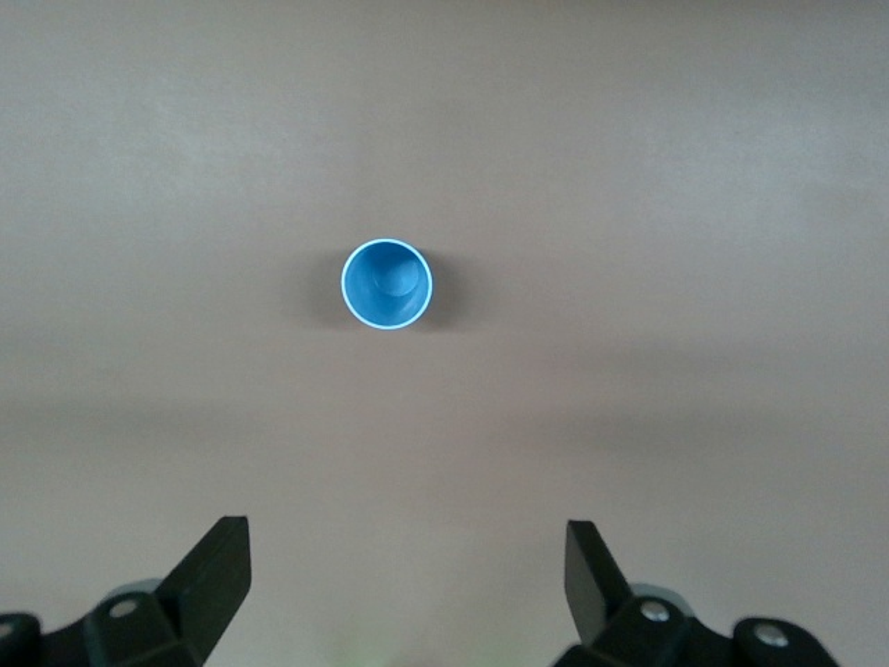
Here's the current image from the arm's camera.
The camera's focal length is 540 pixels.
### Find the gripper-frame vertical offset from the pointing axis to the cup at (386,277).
up: 7.4 cm

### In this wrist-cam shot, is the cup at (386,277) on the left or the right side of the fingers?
left

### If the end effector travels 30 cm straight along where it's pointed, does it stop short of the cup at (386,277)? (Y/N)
Y

